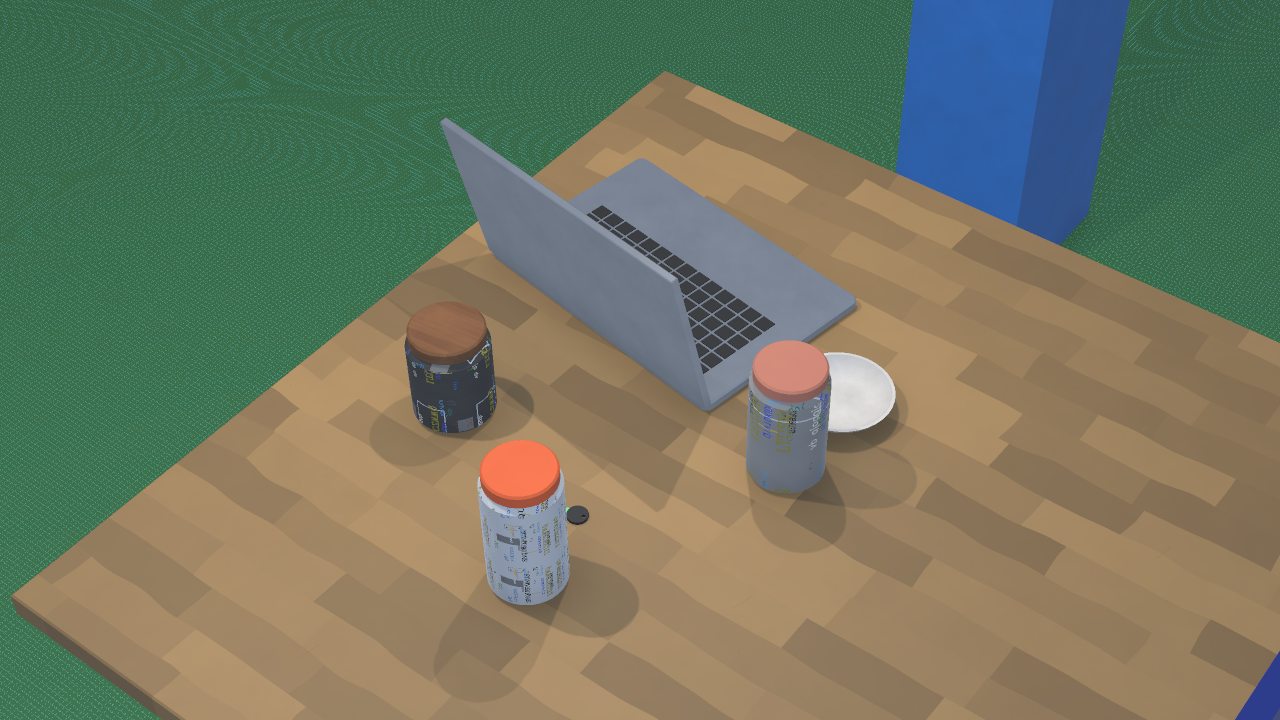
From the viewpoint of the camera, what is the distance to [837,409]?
1.917 m

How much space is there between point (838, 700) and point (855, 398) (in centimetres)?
36.2

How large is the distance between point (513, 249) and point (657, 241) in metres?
0.164

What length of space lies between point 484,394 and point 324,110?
1.918 metres

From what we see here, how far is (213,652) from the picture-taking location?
1.720m

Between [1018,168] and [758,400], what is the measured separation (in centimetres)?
142.6

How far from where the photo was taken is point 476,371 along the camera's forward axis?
185.4cm

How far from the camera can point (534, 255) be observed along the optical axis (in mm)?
1986

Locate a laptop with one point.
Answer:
[635, 293]

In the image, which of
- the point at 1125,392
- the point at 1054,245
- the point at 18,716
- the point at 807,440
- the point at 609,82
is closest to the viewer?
the point at 807,440

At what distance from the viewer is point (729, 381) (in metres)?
1.935

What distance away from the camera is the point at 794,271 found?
80.70 inches

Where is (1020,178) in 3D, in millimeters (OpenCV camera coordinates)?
(603, -288, 3073)

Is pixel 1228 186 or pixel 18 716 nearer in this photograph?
pixel 18 716

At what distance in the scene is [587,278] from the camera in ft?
6.273

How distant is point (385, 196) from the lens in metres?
3.495

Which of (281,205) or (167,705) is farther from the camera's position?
(281,205)

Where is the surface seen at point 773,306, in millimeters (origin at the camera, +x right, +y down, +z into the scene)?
(139, -56, 2012)
